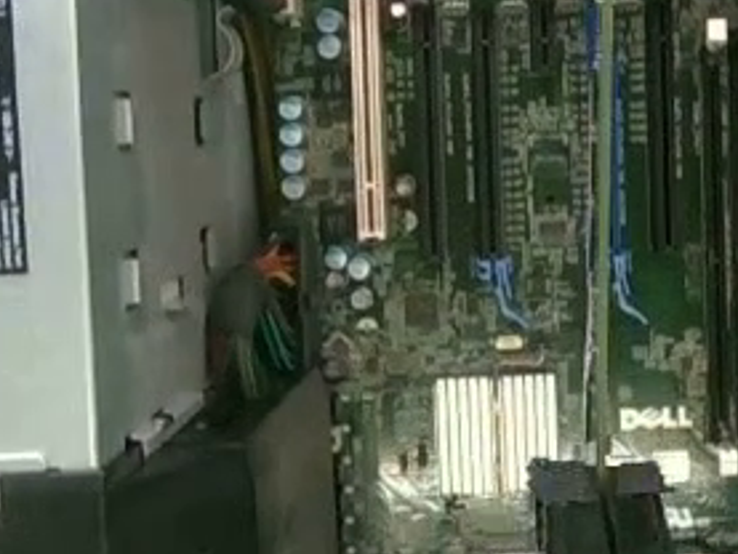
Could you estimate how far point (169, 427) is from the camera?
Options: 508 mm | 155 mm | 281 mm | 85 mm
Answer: 281 mm
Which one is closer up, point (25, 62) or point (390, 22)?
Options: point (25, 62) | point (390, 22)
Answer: point (25, 62)
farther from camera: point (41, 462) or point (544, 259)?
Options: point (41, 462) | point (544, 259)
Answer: point (544, 259)
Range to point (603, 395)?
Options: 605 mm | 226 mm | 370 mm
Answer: 370 mm
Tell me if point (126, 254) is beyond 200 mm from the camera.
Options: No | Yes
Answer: Yes
